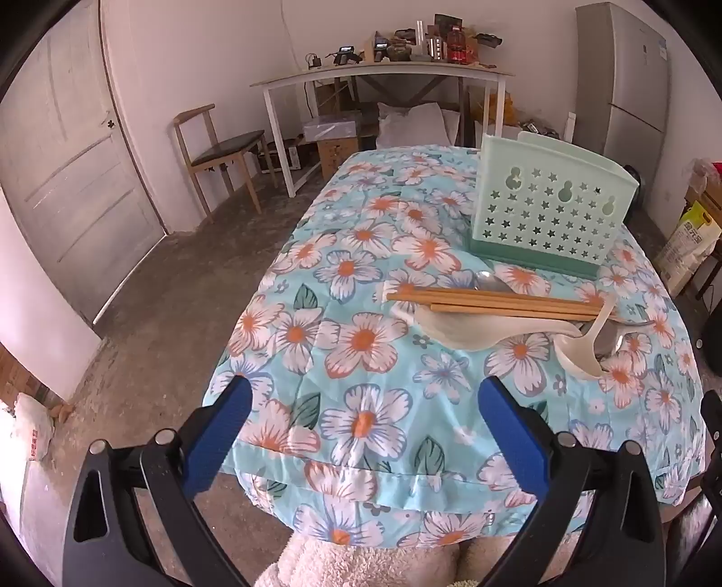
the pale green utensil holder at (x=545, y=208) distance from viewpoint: 22 centimeters
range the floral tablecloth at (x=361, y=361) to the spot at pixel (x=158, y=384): 92 centimeters
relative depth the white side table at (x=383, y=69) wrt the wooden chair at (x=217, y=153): -30 centimeters
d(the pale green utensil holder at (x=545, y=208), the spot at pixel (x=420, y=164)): 26 centimeters
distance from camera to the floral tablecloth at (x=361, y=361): 21 centimeters
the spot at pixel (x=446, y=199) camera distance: 35 centimeters
